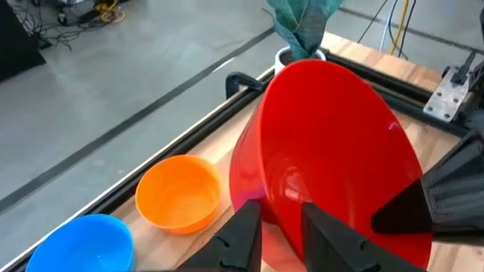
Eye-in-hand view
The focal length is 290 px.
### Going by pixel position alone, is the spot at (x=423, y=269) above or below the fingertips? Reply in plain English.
In the photo, the spot at (x=423, y=269) is below the fingertips.

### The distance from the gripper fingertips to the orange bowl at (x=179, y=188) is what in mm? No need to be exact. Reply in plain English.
Measured from the fingertips, the orange bowl at (x=179, y=188) is 360 mm away.

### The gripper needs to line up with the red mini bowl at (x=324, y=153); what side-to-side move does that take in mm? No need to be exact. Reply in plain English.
The sideways correction needed to align the end effector with the red mini bowl at (x=324, y=153) is 32 mm right.

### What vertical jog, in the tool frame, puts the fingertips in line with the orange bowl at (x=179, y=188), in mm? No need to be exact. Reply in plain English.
The TCP, moving up or down in the gripper's own frame to center on the orange bowl at (x=179, y=188), needs to go 132 mm down.

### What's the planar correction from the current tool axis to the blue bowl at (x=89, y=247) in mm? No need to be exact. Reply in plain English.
Lining the jaws up with the blue bowl at (x=89, y=247) requires a translation of 231 mm left and 175 mm down.

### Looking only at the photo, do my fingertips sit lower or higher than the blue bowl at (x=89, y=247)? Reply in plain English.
In the photo, the fingertips appear higher than the blue bowl at (x=89, y=247).

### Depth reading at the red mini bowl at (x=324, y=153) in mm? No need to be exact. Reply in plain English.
Measured from the camera, the red mini bowl at (x=324, y=153) is 186 mm away.

